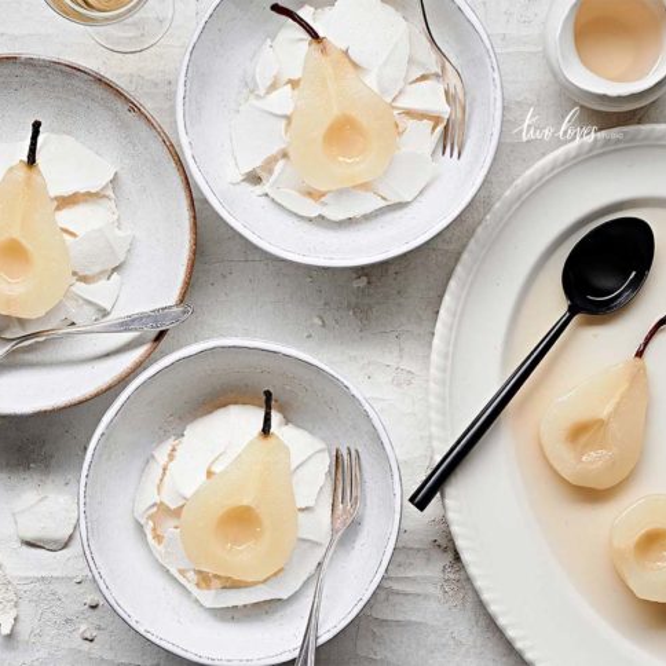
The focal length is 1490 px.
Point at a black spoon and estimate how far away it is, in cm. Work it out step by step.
Position in the image: (586, 295)
Edge pixels: (416, 507), (644, 223)
Span in pixels = √((644 − 416)² + (507 − 223)²) = 364 px
Actual span ≈ 20.3 cm
Distance from the camera = focal length × actual span ÷ span in pixels = 1490 × 20.3 ÷ 364 = 83.1 cm
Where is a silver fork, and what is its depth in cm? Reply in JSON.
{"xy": [6, 346], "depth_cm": 82.0}
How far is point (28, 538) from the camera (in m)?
0.847
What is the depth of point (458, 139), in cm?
82.6
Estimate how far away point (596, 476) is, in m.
0.819
